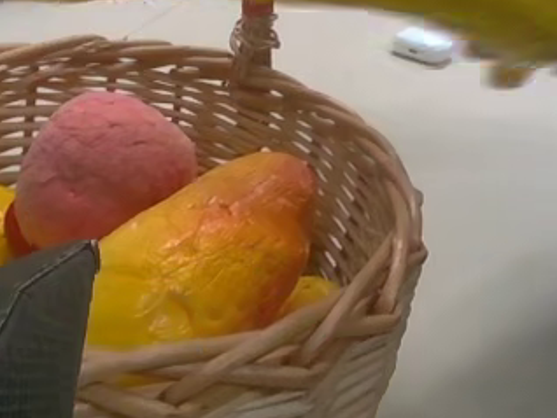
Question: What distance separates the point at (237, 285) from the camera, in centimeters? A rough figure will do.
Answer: approximately 19 centimeters

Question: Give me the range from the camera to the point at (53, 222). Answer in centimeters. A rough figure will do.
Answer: approximately 23 centimeters

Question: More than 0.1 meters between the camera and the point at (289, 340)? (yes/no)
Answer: yes

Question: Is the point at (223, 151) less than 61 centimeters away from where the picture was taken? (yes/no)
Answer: yes

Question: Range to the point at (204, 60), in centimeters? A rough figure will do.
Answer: approximately 29 centimeters

